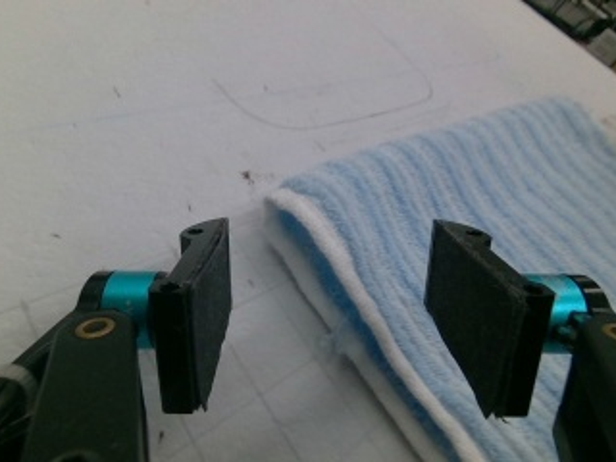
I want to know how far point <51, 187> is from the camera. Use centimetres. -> I'd say 11.5 cm.
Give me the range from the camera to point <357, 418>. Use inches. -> The camera is 4.4 in from point <357, 418>.
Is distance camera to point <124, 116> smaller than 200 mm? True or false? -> True.
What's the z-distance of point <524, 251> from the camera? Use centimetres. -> Point <524, 251> sits about 18.7 cm away.
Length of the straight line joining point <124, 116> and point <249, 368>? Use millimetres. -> My estimate is 97 mm.
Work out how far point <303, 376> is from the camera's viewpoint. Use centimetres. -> 11.2 cm from the camera.
